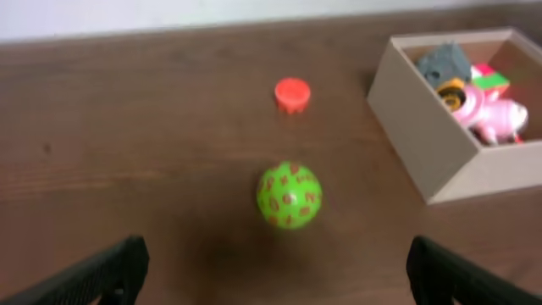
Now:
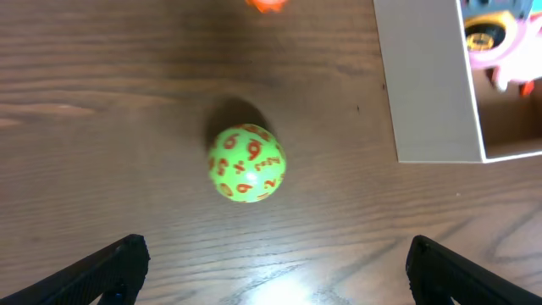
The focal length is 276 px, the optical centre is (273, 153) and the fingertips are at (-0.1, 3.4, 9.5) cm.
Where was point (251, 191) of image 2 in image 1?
[294, 203]
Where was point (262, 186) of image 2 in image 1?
[304, 199]
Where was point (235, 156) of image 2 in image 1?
[280, 173]
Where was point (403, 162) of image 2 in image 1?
[431, 203]
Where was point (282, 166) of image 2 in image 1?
[318, 187]
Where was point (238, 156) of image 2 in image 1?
[282, 173]
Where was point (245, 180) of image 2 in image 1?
[288, 191]
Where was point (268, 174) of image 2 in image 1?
[307, 187]
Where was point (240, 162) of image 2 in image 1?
[284, 177]
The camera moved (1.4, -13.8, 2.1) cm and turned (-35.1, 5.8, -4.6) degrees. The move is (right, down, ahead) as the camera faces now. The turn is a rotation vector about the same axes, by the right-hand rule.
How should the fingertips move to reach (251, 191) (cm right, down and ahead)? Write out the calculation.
Same point in image 1: (294, 203)
Lens distortion: small
Without the rotation = (294, 203) rotated by (35.1, -5.8, 4.6) degrees = (269, 26)
Shift in y = 26 - 191 = -165 px
Pixels from centre = 26 - 153 = -127 px
Depth = (focal length * move down - pixels from centre * move ahead) / shift = (276 * (-13.8) - (-127) * 2.1) / (-165) = (-3808.8 - (-266.7)) / (-165) = -3542.1 / (-165) = 21.5 cm
Right of the camera = (x - centre x) * depth / focal length = (251 - 273) * 21.5 / 276 = -1.7 cm
Down from the camera = (y - centre y) * depth / focal length = (191 - 153) * 21.5 / 276 = 3.0 cm
Offset = (right, down, depth) - fingertips = (-1.7, 3.0, 21.5) - (-0.1, 3.4, 9.5) = (-1.6, -0.4, 12.0) cm
Would closing now pinch that exact spot? no
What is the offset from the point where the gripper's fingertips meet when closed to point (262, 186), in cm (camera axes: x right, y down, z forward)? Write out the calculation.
Same point in image 1: (304, 199)
Lens distortion: small
Without the rotation = (304, 199) rotated by (35.1, -5.8, 4.6) degrees = (280, 22)
Shift in y = 22 - 186 = -164 px
Pixels from centre = 22 - 153 = -131 px
Depth = (focal length * move down - pixels from centre * move ahead) / shift = (276 * (-13.8) - (-131) * 2.1) / (-164) = (-3808.8 - (-275.1)) / (-164) = -3533.7 / (-164) = 21.5 cm
Right of the camera = (x - centre x) * depth / focal length = (262 - 273) * 21.5 / 276 = -0.9 cm
Down from the camera = (y - centre y) * depth / focal length = (186 - 153) * 21.5 / 276 = 2.6 cm
Offset = (right, down, depth) - fingertips = (-0.9, 2.6, 21.5) - (-0.1, 3.4, 9.5) = (-0.8, -0.8, 12.0) cm
Would closing now pinch that exact spot? no
